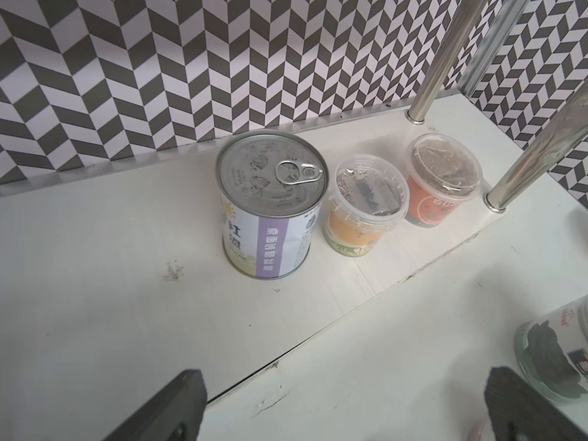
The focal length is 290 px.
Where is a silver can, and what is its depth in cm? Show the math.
Location: (269, 167)
Endpoints: (267, 130), (283, 275)
Size in pixels = sqrt((283 - 267)^2 + (275 - 130)^2) = 146 px
True size: about 10.6 cm
Distance = focal length * true size / size in pixels = 290 * 10.6 / 146 = 21.1 cm
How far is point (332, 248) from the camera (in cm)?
27.1
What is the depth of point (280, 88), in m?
0.407
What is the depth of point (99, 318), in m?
0.194
